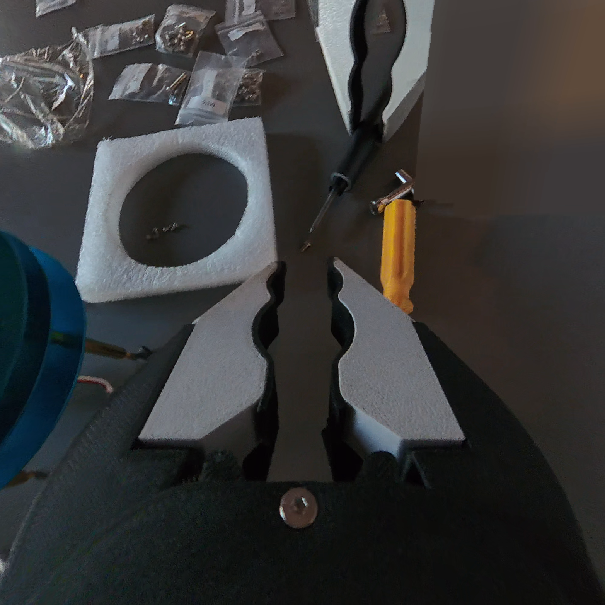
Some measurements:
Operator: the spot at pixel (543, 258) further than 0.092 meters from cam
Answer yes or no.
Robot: yes
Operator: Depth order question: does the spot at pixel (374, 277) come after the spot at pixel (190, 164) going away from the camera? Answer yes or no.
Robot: no
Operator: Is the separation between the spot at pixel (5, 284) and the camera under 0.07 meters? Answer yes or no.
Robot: no
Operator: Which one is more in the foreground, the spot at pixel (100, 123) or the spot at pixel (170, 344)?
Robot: The spot at pixel (170, 344) is the nearer one.
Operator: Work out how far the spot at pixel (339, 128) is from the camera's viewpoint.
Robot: About 0.217 meters.
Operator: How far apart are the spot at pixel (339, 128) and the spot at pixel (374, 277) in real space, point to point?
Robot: Somewhere around 0.116 meters.
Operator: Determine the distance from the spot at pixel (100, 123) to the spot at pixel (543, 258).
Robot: About 0.324 meters apart.
